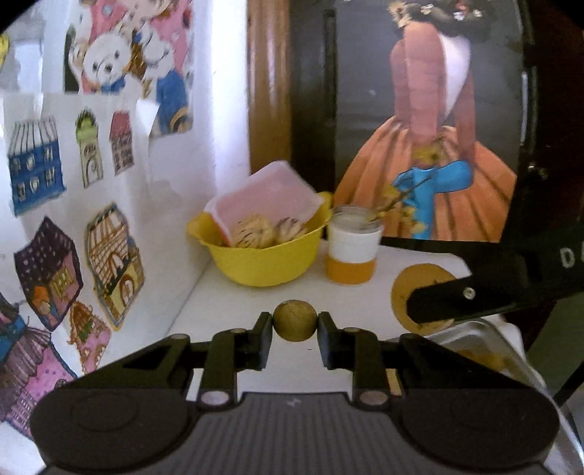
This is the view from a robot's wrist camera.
When the spot at (234, 176) and the spot at (295, 334) are compared by distance to the camera, the closer is the spot at (295, 334).
The distance from the spot at (273, 53) to the spot at (202, 339) is 460 mm.
Of the spot at (475, 326) and the spot at (273, 53), the camera is farther from the spot at (273, 53).
